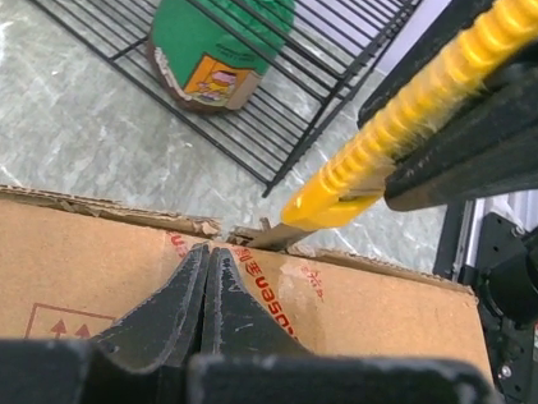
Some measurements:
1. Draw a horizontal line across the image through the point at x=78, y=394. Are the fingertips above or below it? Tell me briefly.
The fingertips appear above the point at x=78, y=394 in the image.
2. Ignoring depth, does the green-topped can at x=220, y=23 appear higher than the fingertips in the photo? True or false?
True.
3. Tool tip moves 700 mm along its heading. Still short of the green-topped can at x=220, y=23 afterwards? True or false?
False
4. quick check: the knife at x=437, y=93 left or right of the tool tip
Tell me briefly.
To center on the knife at x=437, y=93, the arm must translate right.
